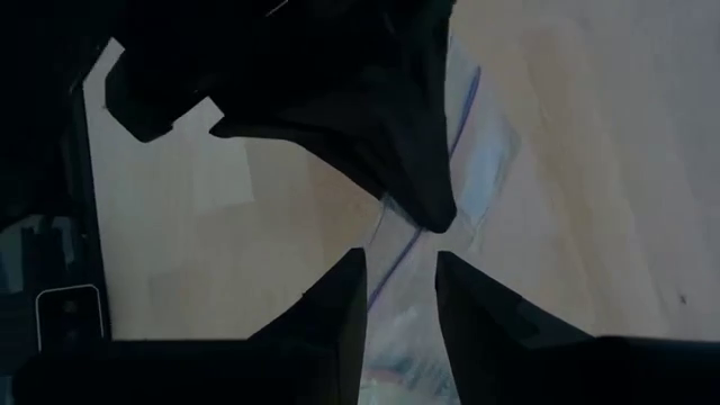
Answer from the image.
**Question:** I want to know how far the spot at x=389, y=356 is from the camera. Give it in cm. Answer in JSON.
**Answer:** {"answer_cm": 24.6}

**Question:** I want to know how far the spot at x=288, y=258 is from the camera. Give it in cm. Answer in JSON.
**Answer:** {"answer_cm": 25.7}

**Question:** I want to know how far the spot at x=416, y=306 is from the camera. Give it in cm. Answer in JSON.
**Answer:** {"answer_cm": 24.9}

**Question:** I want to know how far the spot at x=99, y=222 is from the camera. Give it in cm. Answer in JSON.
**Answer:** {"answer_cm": 26.7}

